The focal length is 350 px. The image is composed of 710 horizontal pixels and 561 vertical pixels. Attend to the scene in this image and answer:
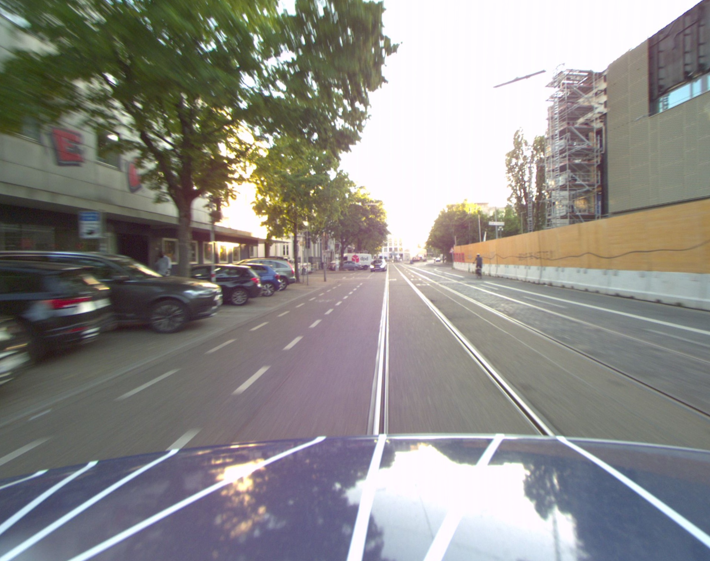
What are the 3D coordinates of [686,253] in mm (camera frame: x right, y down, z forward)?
(9693, -783, 9253)

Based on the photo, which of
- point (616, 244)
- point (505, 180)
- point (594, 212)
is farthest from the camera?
point (505, 180)

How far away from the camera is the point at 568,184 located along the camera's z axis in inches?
1244

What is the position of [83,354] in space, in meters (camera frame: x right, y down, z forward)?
(-4.95, 1.33, 6.95)

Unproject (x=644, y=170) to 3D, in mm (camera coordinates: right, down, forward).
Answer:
(24385, -9222, 26611)

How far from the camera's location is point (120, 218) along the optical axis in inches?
492

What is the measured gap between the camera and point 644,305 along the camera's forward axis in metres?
10.8

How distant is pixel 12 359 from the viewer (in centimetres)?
448

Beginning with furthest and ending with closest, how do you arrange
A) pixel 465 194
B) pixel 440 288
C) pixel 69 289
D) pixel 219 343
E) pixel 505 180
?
pixel 465 194, pixel 505 180, pixel 440 288, pixel 219 343, pixel 69 289

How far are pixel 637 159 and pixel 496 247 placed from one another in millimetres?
15117

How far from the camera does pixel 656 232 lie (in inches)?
403

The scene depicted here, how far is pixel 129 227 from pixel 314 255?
35008mm

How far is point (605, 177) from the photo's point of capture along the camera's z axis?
1230 inches

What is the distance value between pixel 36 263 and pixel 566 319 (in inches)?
477

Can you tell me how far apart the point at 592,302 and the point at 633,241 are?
260 centimetres

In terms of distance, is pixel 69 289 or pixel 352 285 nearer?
pixel 69 289

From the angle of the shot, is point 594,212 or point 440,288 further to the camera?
point 594,212

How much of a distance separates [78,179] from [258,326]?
8.90 metres

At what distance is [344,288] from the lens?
20247 mm

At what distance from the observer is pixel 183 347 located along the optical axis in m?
7.54

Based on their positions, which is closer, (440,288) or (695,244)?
(695,244)

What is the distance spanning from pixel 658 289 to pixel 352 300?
415 inches

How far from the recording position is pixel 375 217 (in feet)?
144
